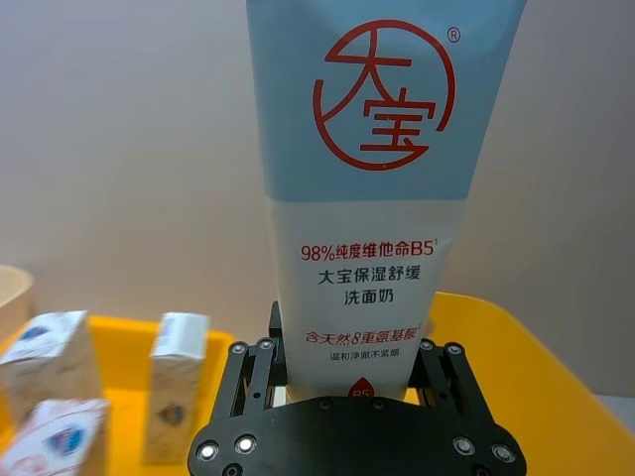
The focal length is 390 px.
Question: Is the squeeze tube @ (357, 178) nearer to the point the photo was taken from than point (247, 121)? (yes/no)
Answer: Yes.

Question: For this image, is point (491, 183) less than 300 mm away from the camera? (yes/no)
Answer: No.

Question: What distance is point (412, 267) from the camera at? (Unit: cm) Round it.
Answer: 11 cm.

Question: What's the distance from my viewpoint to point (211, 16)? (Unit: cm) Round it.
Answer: 34 cm.

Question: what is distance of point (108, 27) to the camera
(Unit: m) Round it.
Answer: 0.34 m.

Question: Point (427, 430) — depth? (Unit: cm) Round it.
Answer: 11 cm.

